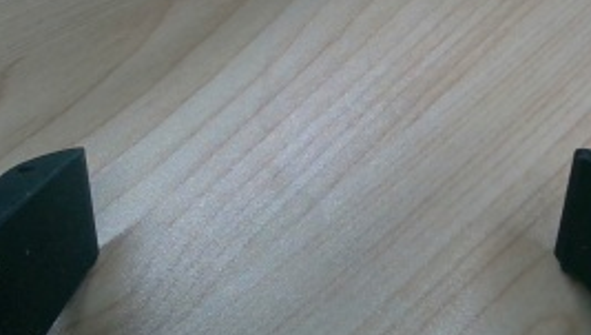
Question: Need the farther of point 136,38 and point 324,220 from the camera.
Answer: point 136,38

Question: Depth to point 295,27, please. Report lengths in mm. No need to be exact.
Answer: 125

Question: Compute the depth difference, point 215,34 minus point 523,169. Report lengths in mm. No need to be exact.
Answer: 20

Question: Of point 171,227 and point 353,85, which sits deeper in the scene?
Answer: point 353,85

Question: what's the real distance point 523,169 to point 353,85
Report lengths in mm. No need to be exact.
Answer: 41

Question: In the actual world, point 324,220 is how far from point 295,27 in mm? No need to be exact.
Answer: 56

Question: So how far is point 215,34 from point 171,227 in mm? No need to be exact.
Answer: 55

